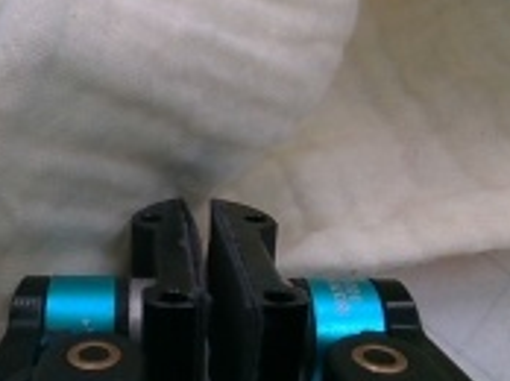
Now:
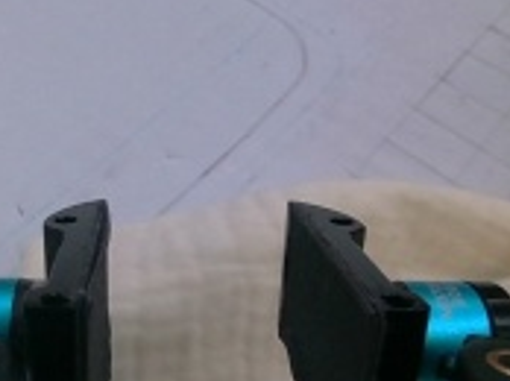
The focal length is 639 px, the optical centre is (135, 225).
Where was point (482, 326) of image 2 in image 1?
on the gripper
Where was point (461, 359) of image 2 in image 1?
on the gripper
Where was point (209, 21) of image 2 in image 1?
out of view
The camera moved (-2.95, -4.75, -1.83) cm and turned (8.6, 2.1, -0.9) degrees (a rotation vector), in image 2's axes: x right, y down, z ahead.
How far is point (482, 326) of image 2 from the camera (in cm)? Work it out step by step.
Match in image 1: it moves with the camera, so can't triangulate
Estimated depth ≈ 7.9 cm
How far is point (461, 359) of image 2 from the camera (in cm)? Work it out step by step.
Match in image 1: it moves with the camera, so can't triangulate
Estimated depth ≈ 7.1 cm
